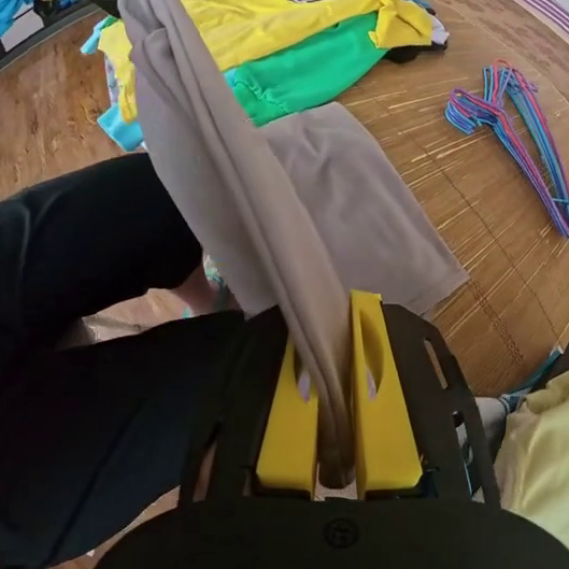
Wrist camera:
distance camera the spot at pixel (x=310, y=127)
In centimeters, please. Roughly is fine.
about 46 cm
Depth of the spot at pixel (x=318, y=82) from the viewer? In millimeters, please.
about 508 mm
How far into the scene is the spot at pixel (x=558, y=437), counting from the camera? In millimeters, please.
about 175 mm
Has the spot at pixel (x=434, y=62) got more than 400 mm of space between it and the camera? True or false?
true
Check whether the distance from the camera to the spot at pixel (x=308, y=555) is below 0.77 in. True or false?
false
